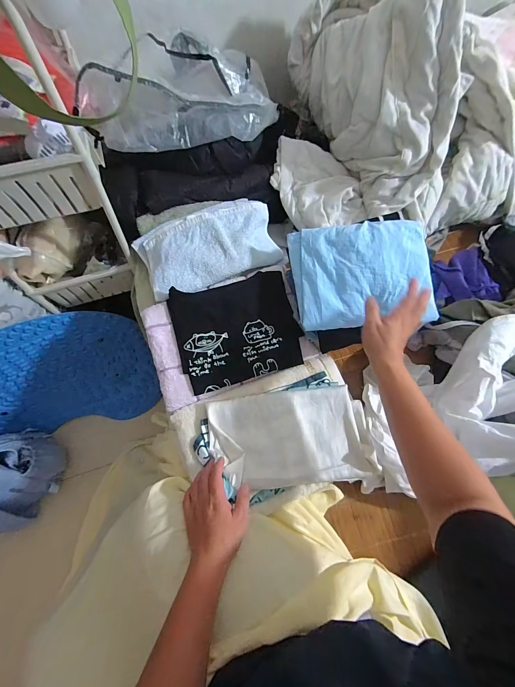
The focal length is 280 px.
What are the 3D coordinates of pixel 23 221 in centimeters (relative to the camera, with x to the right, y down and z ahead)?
(-45.6, -23.7, 55.0)

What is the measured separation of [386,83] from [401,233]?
28.1cm

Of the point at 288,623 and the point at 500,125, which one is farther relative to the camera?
the point at 500,125

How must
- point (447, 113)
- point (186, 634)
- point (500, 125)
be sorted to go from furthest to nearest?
1. point (500, 125)
2. point (447, 113)
3. point (186, 634)

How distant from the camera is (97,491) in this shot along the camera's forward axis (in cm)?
88.5

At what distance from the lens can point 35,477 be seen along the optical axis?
0.80 meters

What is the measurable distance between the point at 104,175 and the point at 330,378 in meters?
0.65

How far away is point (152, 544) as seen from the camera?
42.5 cm

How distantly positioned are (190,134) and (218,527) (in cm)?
71.3

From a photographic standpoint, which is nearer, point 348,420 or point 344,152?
point 348,420

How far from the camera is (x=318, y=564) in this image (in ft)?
1.43

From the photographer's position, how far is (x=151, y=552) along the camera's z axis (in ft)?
1.39

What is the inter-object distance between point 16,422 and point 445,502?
3.795 ft

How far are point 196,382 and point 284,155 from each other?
0.57 m

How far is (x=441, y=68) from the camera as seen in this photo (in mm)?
498

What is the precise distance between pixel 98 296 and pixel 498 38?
1.17m

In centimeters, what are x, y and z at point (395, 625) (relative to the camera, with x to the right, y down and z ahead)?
(20.7, 42.3, 42.3)

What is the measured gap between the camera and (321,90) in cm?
64.6

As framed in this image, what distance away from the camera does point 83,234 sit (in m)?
0.74

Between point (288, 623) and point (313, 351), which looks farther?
point (313, 351)

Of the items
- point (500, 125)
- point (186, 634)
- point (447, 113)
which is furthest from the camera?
point (500, 125)

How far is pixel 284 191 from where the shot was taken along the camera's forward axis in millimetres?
699

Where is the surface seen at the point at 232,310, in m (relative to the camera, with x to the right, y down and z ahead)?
(-0.054, -0.072, 0.612)
